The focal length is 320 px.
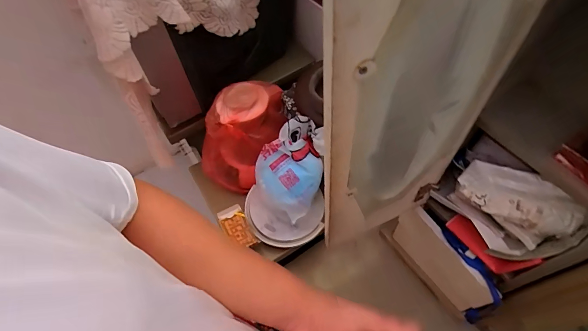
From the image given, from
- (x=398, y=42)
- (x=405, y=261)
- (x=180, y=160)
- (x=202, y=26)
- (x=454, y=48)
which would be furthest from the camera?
(x=180, y=160)

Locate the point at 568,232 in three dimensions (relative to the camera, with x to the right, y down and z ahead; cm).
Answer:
(39.2, 9.5, 45.4)

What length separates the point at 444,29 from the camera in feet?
0.85

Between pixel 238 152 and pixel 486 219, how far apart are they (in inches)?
19.56

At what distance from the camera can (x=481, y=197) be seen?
0.50m

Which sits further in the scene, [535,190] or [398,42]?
[535,190]

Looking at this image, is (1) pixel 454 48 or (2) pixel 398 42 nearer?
(2) pixel 398 42

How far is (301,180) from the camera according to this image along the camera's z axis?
613 millimetres

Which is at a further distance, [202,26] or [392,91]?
[202,26]

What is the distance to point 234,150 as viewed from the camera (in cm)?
71.1

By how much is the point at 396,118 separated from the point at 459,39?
0.09 m

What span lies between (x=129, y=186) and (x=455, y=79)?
34.6 cm

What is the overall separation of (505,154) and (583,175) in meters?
0.12

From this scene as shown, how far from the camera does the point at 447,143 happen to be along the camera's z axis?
1.426 ft

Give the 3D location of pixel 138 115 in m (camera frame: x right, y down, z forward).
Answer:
(-0.328, -0.105, 0.670)

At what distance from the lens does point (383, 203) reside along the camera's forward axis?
0.50m

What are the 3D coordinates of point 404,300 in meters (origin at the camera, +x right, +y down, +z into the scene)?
(0.284, 0.347, 0.817)

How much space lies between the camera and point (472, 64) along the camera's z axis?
30.9 centimetres

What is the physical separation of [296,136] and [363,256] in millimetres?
431

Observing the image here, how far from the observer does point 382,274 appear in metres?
0.85

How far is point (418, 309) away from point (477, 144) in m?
0.48

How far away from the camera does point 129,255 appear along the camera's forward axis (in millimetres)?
256

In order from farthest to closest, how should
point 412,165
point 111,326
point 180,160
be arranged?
1. point 180,160
2. point 412,165
3. point 111,326
